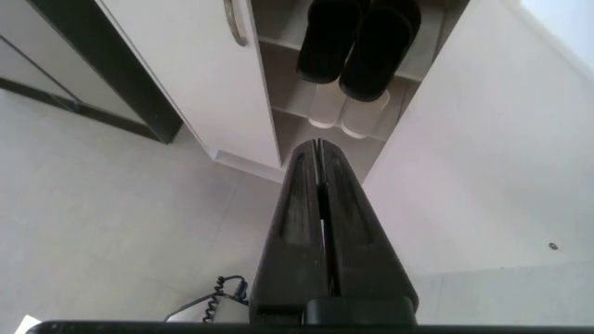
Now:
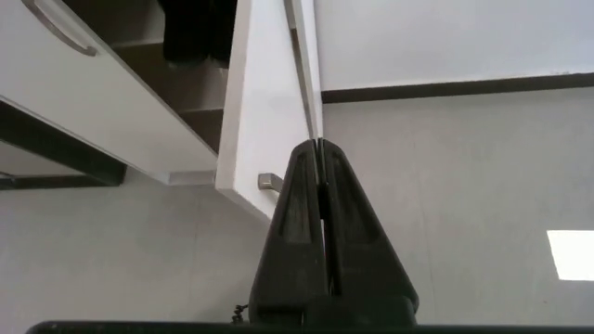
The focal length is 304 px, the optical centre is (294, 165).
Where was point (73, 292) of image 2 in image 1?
[93, 226]
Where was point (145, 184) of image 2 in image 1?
[192, 151]
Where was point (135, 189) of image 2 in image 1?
[179, 152]
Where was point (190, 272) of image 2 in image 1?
[207, 249]
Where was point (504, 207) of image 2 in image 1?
[523, 302]
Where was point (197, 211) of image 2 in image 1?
[232, 194]
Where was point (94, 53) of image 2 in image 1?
[245, 44]
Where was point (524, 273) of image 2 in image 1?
out of view
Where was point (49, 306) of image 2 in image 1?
[67, 230]
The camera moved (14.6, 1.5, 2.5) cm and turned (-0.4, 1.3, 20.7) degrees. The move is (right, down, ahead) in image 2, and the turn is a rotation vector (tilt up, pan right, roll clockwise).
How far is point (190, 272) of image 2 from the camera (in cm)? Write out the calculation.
Same point in image 1: (207, 249)
Lens distortion: small
Without the rotation = (207, 249) rotated by (0.4, -1.3, -20.7) degrees = (235, 274)
Disparity in x = 235 − 190 = 45 px
Pixels from centre = 235 − 294 = -59 px
Depth = (focal length × move right − pixels from centre × move ahead) ÷ disparity = (304 × 14.6 − (-59) × 2.5) ÷ 45 = (4438.4 − (-147.5)) ÷ 45 = 4585.9 ÷ 45 = 101.9 cm
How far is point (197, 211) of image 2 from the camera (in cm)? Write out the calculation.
Same point in image 1: (232, 194)
Lens distortion: small
Without the rotation = (232, 194) rotated by (0.4, -1.3, -20.7) degrees = (239, 213)
Disparity in x = 239 − 197 = 42 px
Pixels from centre = 239 − 294 = -55 px
Depth = (focal length × move right − pixels from centre × move ahead) ÷ disparity = (304 × 14.6 − (-55) × 2.5) ÷ 42 = (4438.4 − (-137.5)) ÷ 42 = 4575.9 ÷ 42 = 108.9 cm
